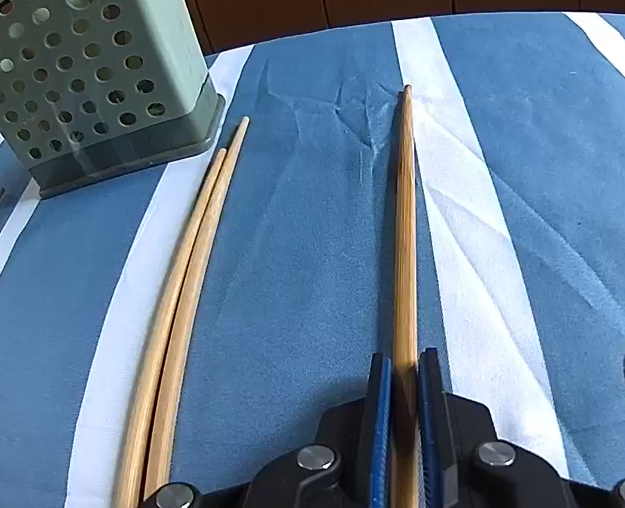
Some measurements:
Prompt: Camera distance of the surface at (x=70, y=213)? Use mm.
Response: 243 mm

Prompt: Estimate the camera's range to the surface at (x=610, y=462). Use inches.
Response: 3.8 in

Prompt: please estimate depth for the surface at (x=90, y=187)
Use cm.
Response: 25.5 cm

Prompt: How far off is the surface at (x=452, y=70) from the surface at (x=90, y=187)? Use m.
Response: 0.225 m

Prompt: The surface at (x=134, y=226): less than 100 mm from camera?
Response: no

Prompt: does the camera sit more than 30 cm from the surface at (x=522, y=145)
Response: no

